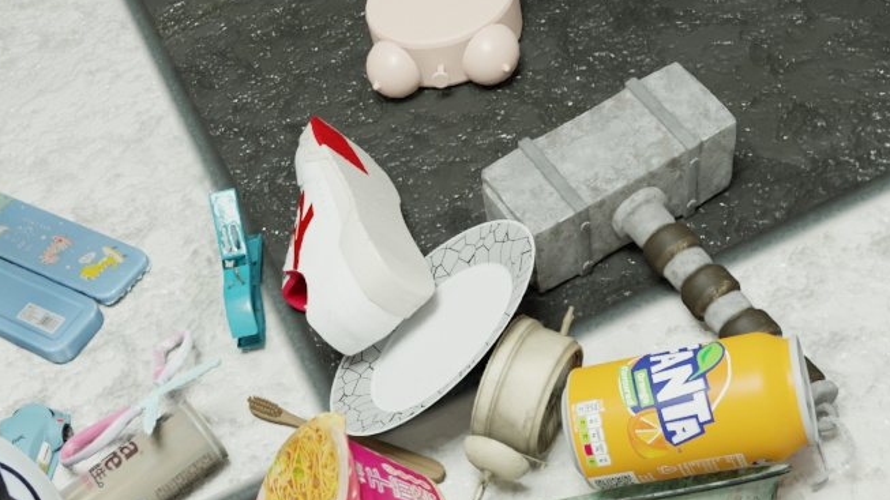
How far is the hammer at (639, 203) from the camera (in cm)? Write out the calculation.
Edge pixels: (577, 117), (827, 474)
True size across the view ≈ 30.0 cm
Size in the image = √((827 − 577)² + (474 − 117)²) = 436 px
Focal length ≈ 1250 px
Distance from the camera = focal length × true size / size in the image = 1250 × 30.0 / 436 = 86.0 cm
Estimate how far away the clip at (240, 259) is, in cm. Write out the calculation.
Edge pixels: (229, 187), (254, 349)
True size across the view ≈ 12.9 cm
Size in the image = √((254 − 229)² + (349 − 187)²) = 164 px
Distance from the camera = focal length × true size / size in the image = 1250 × 12.9 / 164 = 98.3 cm
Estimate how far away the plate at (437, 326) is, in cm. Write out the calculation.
Edge pixels: (523, 224), (352, 435)
True size across the view ≈ 19.0 cm
Size in the image = √((523 − 352)² + (435 − 224)²) = 272 px
Distance from the camera = focal length × true size / size in the image = 1250 × 19.0 / 272 = 87.3 cm
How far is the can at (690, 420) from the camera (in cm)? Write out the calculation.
Edge pixels: (564, 425), (811, 385)
True size across the view ≈ 15.5 cm
Size in the image = √((811 − 564)² + (425 − 385)²) = 250 px
Distance from the camera = focal length × true size / size in the image = 1250 × 15.5 / 250 = 77.5 cm
